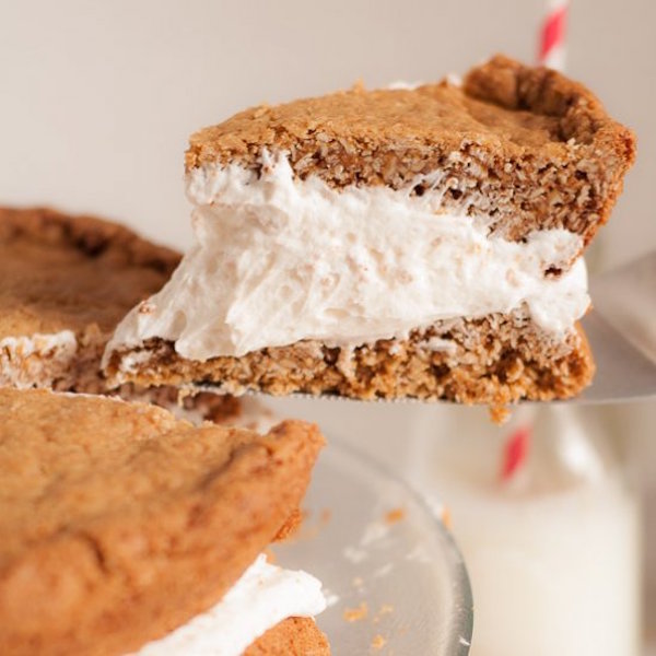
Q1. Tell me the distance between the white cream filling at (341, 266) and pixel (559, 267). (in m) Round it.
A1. 0.05 meters.

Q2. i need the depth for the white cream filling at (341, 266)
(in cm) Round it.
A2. 37 centimeters.

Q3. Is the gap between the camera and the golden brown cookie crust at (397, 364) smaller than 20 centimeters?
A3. Nope.

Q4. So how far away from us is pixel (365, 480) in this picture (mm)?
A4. 443 millimeters.

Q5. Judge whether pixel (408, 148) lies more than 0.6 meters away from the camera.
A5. Nope.

